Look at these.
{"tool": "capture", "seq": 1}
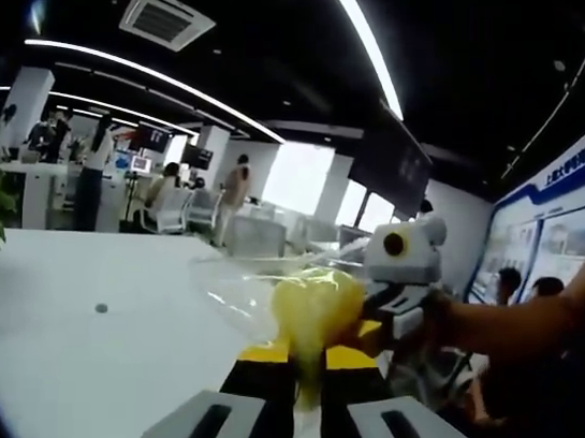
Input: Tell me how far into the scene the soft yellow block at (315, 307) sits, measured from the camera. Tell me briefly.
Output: Approximately 0.11 m.
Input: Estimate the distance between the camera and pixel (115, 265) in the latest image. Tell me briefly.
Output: Roughly 0.57 m.
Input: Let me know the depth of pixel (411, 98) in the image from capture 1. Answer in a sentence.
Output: I'd estimate 2.13 m.
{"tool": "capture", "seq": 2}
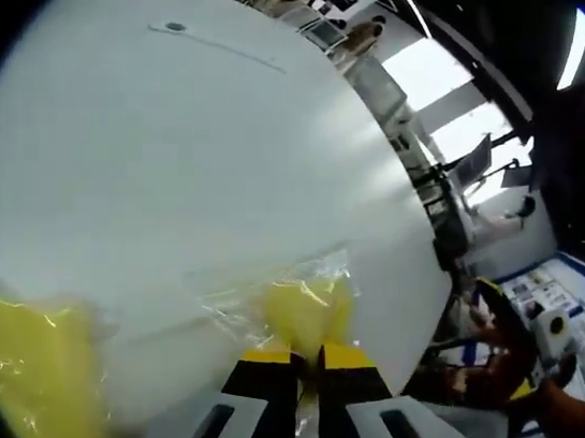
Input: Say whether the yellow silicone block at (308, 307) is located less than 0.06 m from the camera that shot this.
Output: no
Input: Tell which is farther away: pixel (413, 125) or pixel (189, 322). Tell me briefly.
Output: Pixel (413, 125), I'd say.
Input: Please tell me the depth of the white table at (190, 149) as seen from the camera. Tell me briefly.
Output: Maybe 0.17 m.
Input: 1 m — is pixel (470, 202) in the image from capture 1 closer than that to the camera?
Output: no
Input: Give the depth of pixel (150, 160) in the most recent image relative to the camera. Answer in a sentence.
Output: Its depth is about 0.14 m.
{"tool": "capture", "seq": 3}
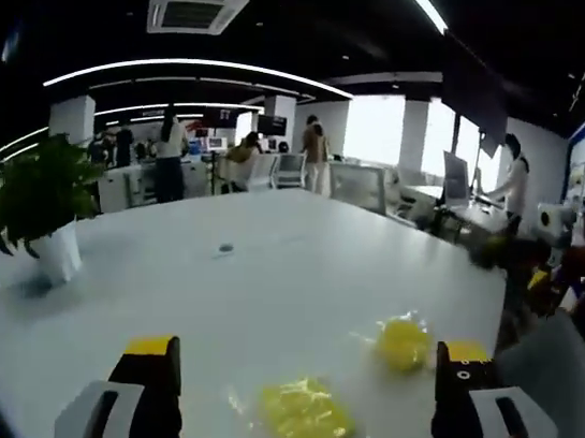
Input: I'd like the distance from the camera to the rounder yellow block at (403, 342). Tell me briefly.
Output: 0.24 m, roughly.
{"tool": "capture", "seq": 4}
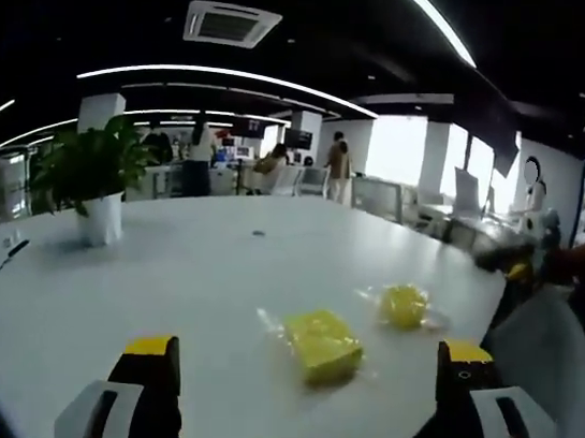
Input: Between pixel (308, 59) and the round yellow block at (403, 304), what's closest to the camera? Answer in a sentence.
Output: The nearer one is the round yellow block at (403, 304).
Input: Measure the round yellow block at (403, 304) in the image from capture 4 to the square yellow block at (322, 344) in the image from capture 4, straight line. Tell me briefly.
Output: Straight line: 0.16 m.
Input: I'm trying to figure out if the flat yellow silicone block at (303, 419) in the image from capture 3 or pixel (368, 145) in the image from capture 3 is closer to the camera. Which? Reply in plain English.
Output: Going with the flat yellow silicone block at (303, 419) in the image from capture 3.
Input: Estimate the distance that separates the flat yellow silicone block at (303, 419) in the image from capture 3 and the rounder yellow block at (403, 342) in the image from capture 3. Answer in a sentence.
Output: That's roughly 0.17 m.
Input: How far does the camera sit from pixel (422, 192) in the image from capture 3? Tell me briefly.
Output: About 1.95 m.
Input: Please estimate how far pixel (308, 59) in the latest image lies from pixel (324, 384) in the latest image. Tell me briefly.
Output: Somewhere around 3.84 m.
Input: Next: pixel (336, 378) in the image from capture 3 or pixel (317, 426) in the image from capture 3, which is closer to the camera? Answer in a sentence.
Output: Pixel (317, 426) in the image from capture 3 is closer to the camera.
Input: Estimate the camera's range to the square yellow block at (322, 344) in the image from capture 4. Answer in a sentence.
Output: I'd estimate 0.23 m.
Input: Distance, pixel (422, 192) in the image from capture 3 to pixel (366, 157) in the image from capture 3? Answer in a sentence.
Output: My estimate is 2.92 m.
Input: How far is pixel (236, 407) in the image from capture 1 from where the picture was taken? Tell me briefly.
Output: About 0.05 m from the camera.
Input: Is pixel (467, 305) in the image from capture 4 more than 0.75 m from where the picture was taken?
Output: no
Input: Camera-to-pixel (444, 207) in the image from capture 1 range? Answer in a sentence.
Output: I'd estimate 3.29 m.
